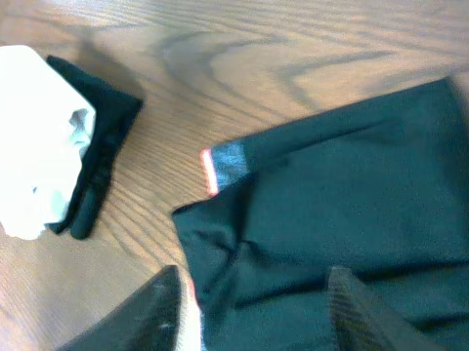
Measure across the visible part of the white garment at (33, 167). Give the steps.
Physical span ≈ 23.0 cm
Edge pixels: (23, 237), (48, 66)
Apparent span = sqrt((48 - 23)^2 + (237 - 66)^2) = 173 px
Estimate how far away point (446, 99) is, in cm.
23.6
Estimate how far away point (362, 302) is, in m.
0.070
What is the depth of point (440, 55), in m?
0.257
